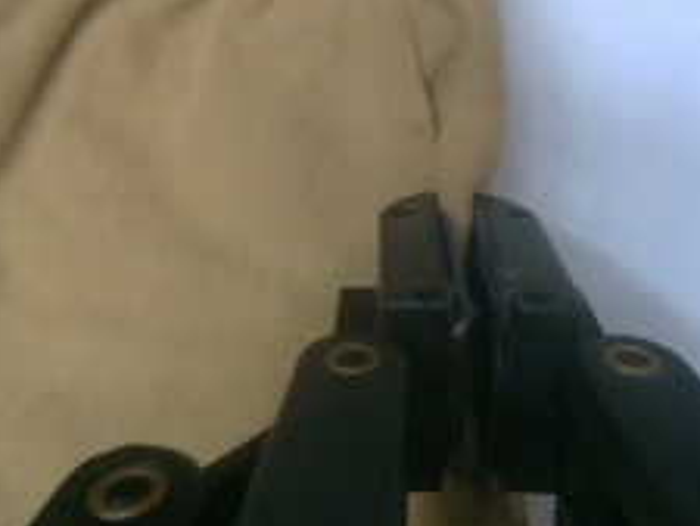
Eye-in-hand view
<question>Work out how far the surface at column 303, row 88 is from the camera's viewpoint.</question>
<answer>The depth is 0.122 meters.</answer>
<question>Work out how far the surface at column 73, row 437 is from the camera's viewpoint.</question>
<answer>The depth is 0.096 meters.</answer>
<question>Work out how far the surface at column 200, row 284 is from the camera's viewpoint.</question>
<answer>The depth is 0.104 meters.</answer>
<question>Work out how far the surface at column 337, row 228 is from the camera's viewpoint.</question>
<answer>The depth is 0.104 meters.</answer>
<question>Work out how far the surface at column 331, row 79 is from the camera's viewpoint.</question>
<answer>The depth is 0.121 meters.</answer>
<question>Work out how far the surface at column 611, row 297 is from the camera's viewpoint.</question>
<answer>The depth is 0.110 meters.</answer>
